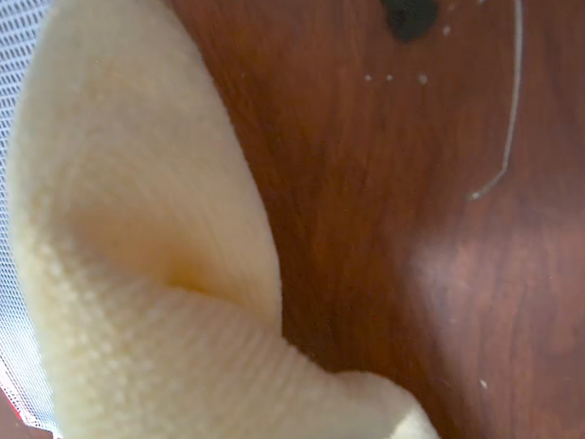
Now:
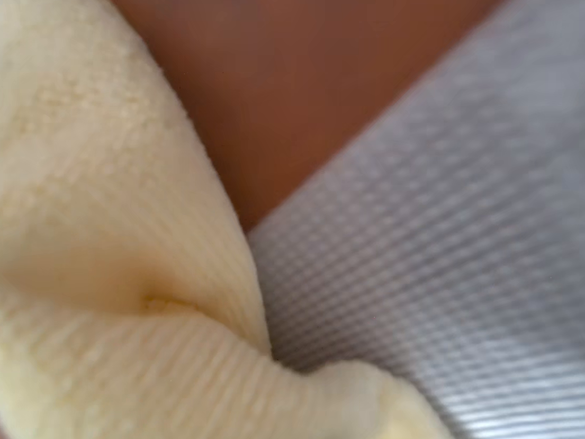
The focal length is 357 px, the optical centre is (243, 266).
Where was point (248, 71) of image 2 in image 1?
out of view
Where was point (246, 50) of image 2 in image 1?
out of view
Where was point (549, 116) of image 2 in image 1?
out of view
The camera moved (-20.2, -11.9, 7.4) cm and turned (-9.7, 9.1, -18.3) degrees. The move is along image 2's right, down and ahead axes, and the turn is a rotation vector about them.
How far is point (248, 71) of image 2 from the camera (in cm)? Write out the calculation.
Same point in image 1: out of view, so can't triangulate
Estimated depth ≈ 6.4 cm
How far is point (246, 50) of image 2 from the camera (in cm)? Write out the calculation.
Same point in image 1: out of view, so can't triangulate
Estimated depth ≈ 6.3 cm
